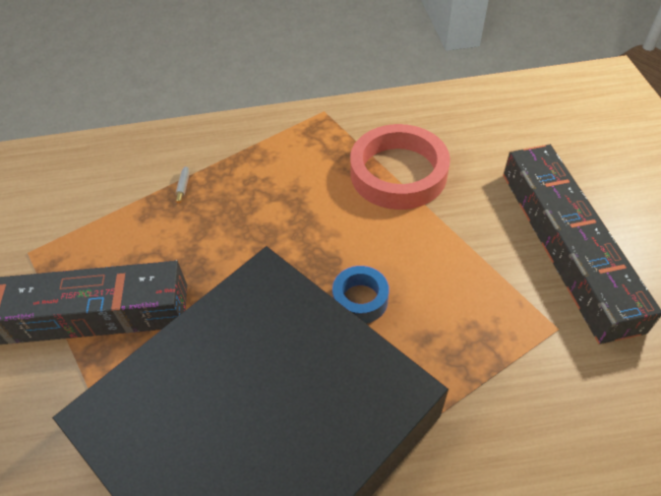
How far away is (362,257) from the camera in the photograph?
0.558 m

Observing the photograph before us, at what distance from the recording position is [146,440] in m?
0.403

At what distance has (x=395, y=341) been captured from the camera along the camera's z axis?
502mm

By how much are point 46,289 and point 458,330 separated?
35.5cm

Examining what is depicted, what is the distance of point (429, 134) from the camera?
0.623 m

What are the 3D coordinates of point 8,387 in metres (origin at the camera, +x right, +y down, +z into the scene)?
(-0.272, 0.117, 0.489)

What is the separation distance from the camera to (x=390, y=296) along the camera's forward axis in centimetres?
53.0

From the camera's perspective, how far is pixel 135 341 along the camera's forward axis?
1.674ft

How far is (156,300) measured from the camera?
48.8 cm

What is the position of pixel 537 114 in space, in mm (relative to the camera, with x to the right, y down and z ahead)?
(235, -151, 674)

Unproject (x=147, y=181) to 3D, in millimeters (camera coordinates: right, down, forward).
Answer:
(-199, -72, 631)

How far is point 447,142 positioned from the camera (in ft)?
2.139

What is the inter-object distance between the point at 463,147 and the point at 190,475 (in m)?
0.438

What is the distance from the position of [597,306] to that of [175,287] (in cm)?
35.0

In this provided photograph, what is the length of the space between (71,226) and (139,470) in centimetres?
30.1

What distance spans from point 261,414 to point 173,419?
6.2 centimetres

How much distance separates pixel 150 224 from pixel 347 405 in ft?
0.970

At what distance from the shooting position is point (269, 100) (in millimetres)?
2179
